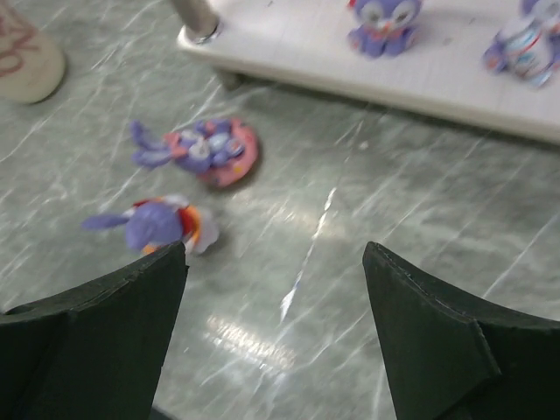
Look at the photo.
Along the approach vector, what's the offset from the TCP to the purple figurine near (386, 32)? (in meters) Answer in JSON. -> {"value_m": 0.13}
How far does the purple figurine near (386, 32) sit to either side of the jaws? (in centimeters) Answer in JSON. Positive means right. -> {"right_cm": 6}
